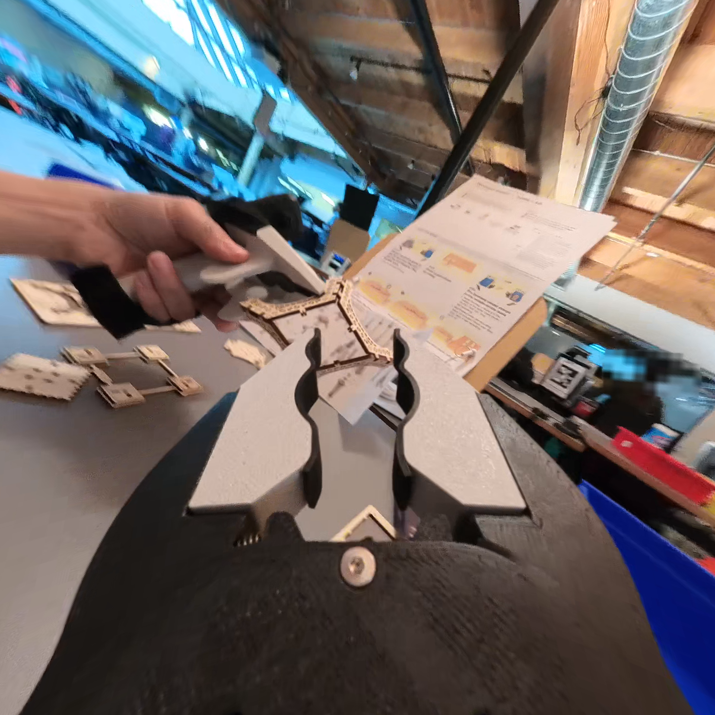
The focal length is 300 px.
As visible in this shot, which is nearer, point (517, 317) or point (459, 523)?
point (459, 523)

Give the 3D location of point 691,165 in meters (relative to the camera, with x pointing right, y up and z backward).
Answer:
(3.382, 1.941, -3.038)

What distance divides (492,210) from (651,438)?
1835 millimetres

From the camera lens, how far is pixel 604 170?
8.731 feet

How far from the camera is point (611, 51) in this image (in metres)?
2.016

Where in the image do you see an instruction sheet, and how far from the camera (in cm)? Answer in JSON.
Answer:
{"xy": [483, 270], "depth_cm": 50.0}

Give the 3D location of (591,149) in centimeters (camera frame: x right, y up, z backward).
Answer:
(226.2, 201.7, -290.4)

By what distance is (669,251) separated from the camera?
13.043ft

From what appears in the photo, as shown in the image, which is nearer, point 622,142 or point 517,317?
point 517,317

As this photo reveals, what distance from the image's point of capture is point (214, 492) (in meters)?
0.065

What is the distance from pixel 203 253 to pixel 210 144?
20.449ft

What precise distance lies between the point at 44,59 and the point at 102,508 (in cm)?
635.4

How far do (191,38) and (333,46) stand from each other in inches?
80.29

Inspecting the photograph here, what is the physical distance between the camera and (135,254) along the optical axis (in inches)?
8.51

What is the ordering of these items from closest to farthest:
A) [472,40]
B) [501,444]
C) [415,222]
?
[501,444] → [415,222] → [472,40]

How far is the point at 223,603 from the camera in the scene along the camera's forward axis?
45 millimetres

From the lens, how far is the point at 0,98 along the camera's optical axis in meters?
3.113

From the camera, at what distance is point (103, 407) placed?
0.775 feet
